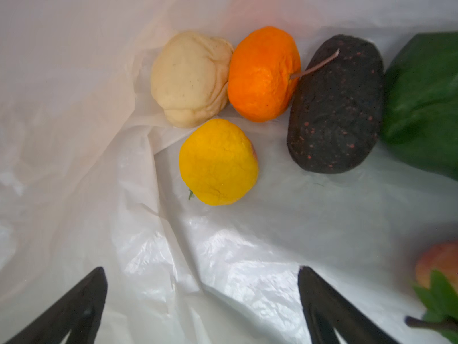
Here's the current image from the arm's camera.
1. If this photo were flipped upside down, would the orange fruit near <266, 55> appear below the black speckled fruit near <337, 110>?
Yes
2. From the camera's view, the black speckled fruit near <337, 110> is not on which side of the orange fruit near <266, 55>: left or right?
Left
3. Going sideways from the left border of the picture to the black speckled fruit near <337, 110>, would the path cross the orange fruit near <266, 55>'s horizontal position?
Yes
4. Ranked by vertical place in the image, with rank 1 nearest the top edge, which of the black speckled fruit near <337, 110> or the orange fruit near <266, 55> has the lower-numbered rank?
The orange fruit
